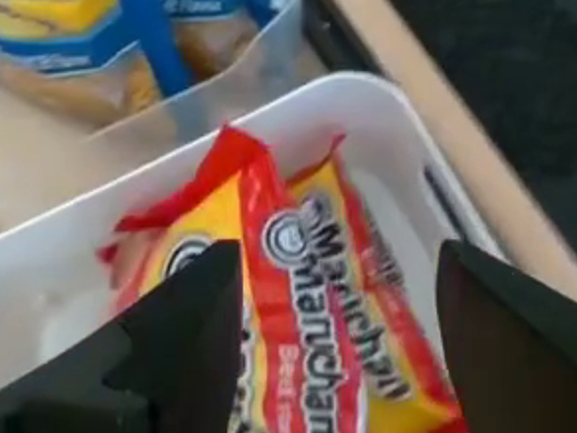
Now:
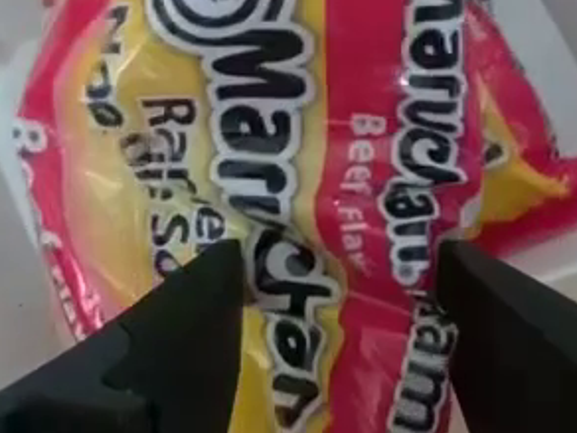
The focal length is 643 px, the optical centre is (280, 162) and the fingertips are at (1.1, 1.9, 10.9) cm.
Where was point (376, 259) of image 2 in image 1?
out of view
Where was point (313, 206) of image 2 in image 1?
[262, 408]
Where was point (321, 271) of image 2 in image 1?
out of view
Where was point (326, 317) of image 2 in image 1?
out of view
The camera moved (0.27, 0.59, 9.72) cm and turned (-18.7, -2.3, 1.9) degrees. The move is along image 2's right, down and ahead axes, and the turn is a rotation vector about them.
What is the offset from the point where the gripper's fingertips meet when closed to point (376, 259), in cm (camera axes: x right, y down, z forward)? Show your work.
In image 1: out of view, so can't triangulate
Depth by eye ≈ 9.5 cm
Right of the camera = (x − centre x) × depth ÷ focal length = (376 − 280) × 9.5 ÷ 643 = 1.4 cm
Down from the camera = (y − centre y) × depth ÷ focal length = (259 − 162) × 9.5 ÷ 643 = 1.4 cm
Offset = (right, down, depth) − fingertips = (1.4, 1.4, 9.5) − (1.1, 1.9, 10.9) = (0.3, -0.5, -1.4) cm
If I closed now, would that point be between the fingertips? yes
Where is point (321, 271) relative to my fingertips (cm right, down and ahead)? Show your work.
In image 1: out of view, so can't triangulate
Depth by eye ≈ 9.8 cm
Right of the camera = (x − centre x) × depth ÷ focal length = (321 − 280) × 9.8 ÷ 643 = 0.6 cm
Down from the camera = (y − centre y) × depth ÷ focal length = (271 − 162) × 9.8 ÷ 643 = 1.7 cm
Offset = (right, down, depth) − fingertips = (0.6, 1.7, 9.8) − (1.1, 1.9, 10.9) = (-0.5, -0.2, -1.1) cm
If I closed now, would that point be between the fingertips? yes
